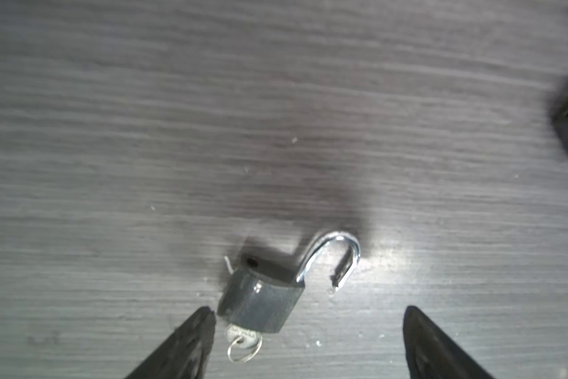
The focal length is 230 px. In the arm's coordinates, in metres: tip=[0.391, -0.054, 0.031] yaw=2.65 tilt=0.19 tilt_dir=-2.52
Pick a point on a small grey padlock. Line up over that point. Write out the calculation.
Small grey padlock: at (264, 288)
Where the gripper would land: (301, 298)
Gap right in the image ≈ -0.016 m
Gap up in the image ≈ 0.009 m
Image right, in the arm's axes = (cos(yaw), sin(yaw)) = (cos(2.65), sin(2.65)) = (-0.882, 0.472)
Image up, in the arm's axes = (-sin(yaw), cos(yaw)) = (-0.472, -0.882)
Move = gap right × image right + gap up × image up = -0.016 × (-0.882, 0.472) + 0.009 × (-0.472, -0.882) = (0.010, -0.015) m
Goal = tip + move = (0.391, -0.054) + (0.010, -0.015) = (0.401, -0.069) m
Distance to move = √(0.010² + (-0.015)²) = 0.018 m
Lined up before moving (within 0.02 m)? 0.018 < 0.02, so yes
